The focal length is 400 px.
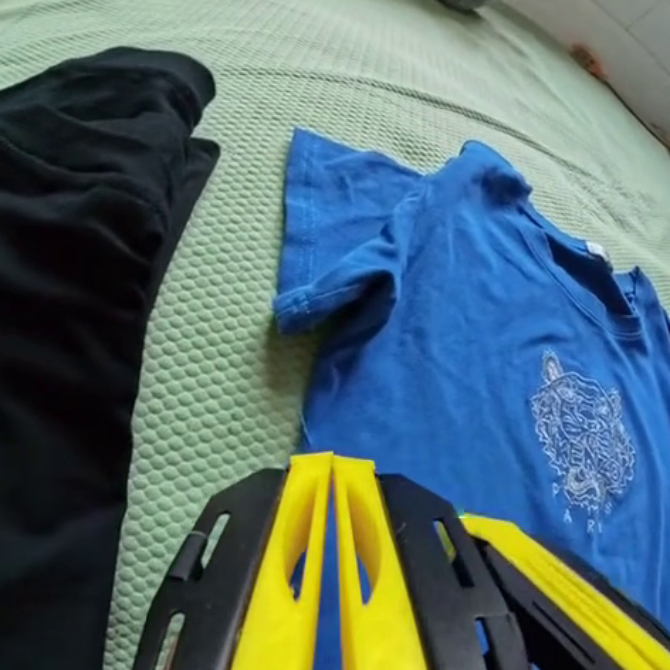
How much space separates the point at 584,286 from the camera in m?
0.324

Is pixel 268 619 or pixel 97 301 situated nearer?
pixel 268 619

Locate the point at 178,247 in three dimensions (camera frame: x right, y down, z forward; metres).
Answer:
(-0.080, -0.050, 0.205)

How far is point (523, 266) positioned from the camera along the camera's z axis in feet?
0.972

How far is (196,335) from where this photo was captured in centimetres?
19.0

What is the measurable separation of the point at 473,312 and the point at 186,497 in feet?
0.669

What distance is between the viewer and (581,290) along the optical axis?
0.316 meters

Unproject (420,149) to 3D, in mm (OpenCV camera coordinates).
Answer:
(68, -157, 322)

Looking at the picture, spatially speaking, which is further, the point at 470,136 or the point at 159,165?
the point at 470,136

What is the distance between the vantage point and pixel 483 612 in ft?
0.206

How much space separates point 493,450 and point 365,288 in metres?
0.125

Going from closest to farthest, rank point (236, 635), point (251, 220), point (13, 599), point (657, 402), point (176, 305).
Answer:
point (236, 635) → point (13, 599) → point (176, 305) → point (251, 220) → point (657, 402)

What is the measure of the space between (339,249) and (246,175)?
0.243 feet

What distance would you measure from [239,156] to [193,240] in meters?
0.073

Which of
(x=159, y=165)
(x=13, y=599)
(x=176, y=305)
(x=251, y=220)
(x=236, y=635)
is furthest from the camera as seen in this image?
(x=251, y=220)

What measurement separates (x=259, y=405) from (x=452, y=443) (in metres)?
0.111

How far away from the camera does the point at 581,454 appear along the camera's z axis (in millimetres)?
252

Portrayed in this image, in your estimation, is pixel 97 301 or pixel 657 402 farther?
pixel 657 402

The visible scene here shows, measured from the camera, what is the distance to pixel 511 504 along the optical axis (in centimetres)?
21.7

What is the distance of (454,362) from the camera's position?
0.778 ft

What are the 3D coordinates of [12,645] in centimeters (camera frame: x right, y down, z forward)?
(-11.9, 9.5, 8.1)

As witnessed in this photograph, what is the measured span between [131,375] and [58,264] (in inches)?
1.84

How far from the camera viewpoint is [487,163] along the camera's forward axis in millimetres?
295
